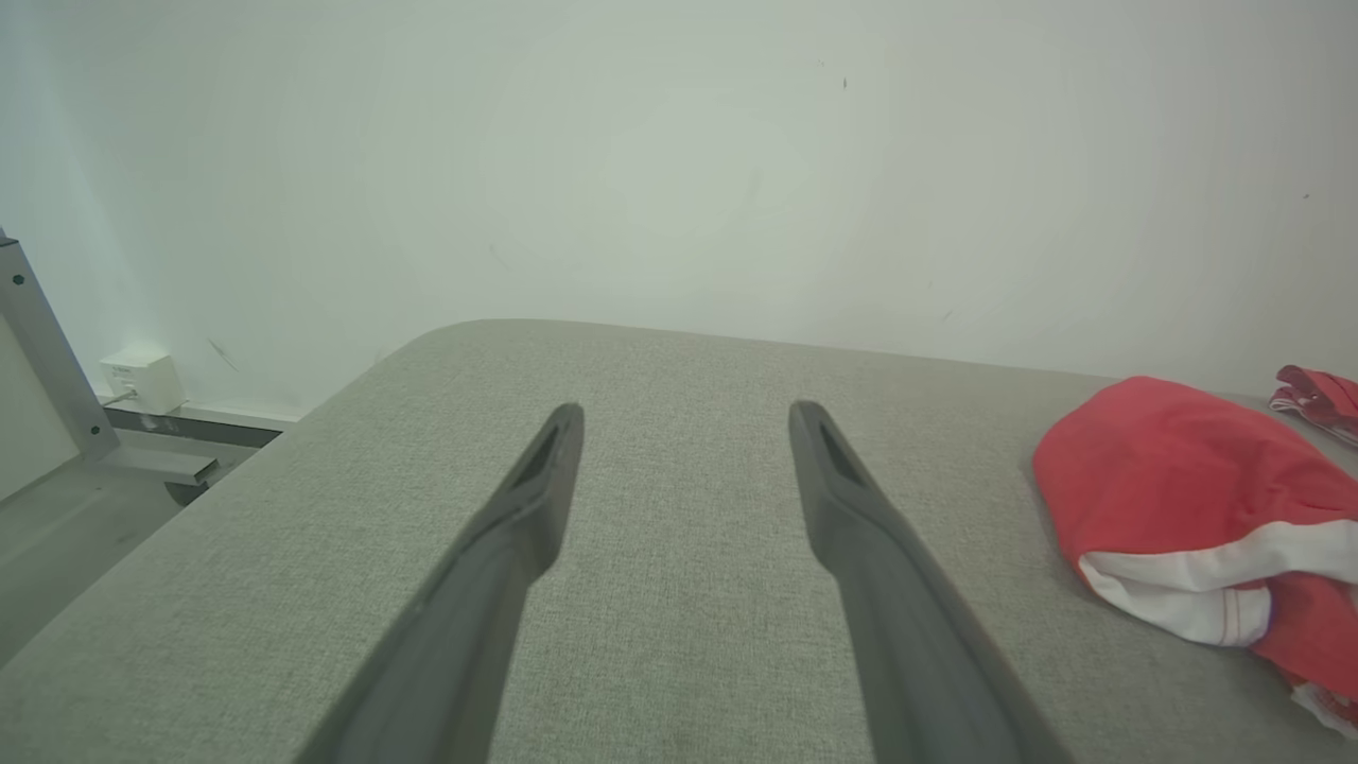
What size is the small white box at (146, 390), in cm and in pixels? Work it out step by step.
Actual size ≈ 10.4 cm
Edge pixels: (131, 350), (155, 414)
Size in the image = √((155 − 131)² + (414 − 350)²) = 68 px
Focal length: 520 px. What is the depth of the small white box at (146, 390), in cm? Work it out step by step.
Depth = focal length × actual size / size in the image = 520 × 10.4 / 68 = 79.5 cm
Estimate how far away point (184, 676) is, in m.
0.197
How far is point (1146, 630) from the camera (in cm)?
23.1
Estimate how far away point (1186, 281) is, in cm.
59.8
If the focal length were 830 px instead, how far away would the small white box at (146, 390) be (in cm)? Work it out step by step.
Depth = focal length × actual size / size in the image = 830 × 10.4 / 68 = 126.9 cm
